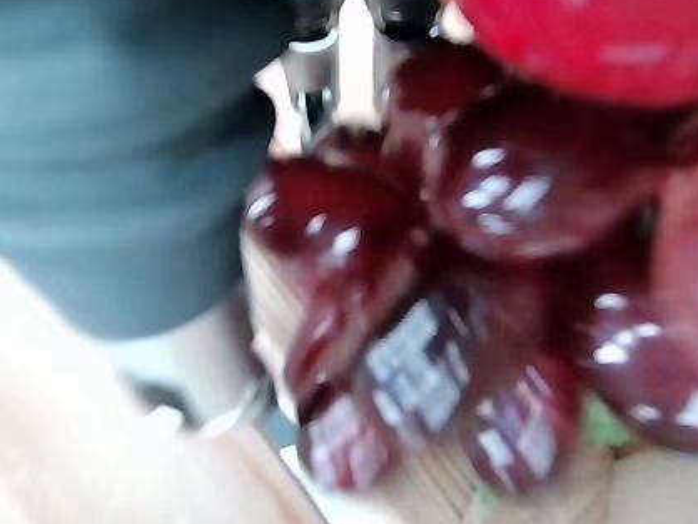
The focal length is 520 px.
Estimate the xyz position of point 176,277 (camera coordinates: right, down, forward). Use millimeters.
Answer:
(-22, 2, 66)

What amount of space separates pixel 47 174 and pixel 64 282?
1.6cm

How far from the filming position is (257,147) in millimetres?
63

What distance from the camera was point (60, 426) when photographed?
0.352 ft

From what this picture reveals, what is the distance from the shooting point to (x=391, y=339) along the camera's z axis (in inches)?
3.71

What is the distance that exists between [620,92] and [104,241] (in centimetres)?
6.0

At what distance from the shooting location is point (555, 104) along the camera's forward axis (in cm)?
8.0

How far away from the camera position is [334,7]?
11.2 centimetres

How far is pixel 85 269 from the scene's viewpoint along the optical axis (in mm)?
61

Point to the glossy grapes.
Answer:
[513, 172]

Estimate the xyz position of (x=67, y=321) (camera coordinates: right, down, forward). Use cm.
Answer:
(-3.9, 0.8, 7.1)

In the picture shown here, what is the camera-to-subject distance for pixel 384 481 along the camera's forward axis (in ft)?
0.37

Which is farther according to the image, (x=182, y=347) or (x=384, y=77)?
(x=384, y=77)

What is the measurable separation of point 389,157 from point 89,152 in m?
0.07

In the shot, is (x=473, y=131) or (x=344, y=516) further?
(x=344, y=516)

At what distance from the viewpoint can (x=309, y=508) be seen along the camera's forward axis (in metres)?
0.11
